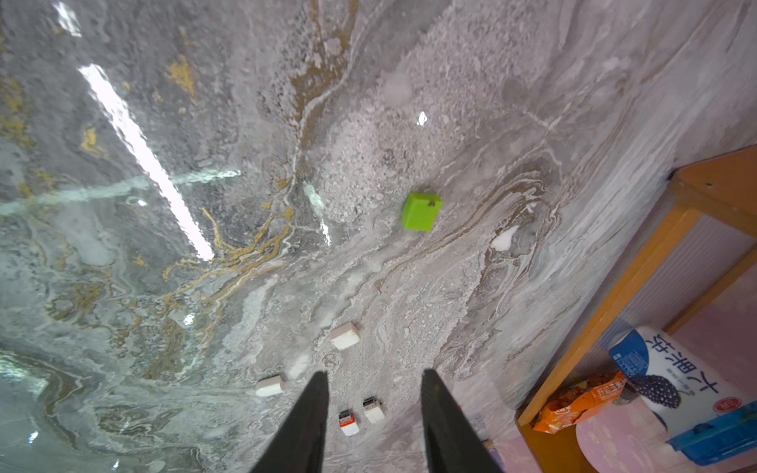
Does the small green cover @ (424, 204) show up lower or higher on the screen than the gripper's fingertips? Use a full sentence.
In the frame, the small green cover @ (424, 204) appears higher than the gripper's fingertips.
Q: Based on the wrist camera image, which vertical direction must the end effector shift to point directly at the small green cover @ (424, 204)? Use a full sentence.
Seen from the hand camera, aiming at the small green cover @ (424, 204) calls for a shift up.
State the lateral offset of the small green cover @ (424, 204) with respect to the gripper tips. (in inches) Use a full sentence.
With respect to the gripper tips, the lateral displacement of the small green cover @ (424, 204) is 1.0 inches to the right.
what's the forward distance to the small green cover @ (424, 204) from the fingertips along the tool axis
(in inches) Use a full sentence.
Only counting the approach direction, the small green cover @ (424, 204) is forward of the fingertip plane by 2.5 inches.
